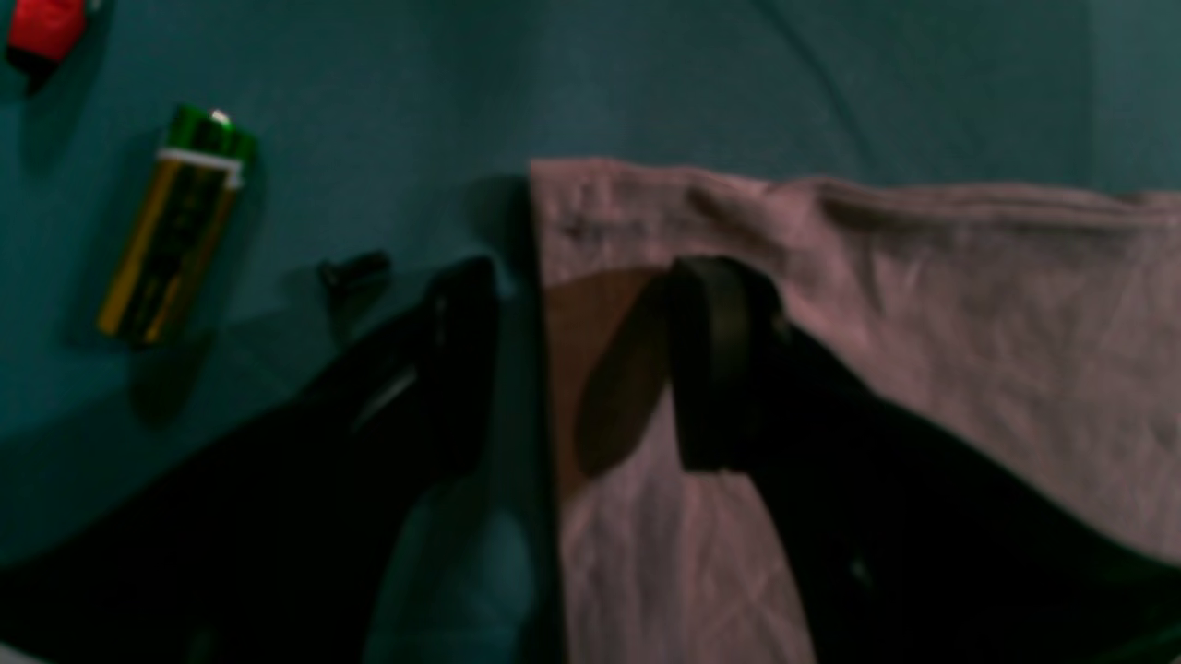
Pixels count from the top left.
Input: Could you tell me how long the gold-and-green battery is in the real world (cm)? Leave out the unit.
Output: 5.3
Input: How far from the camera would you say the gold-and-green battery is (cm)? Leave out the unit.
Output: 10.4
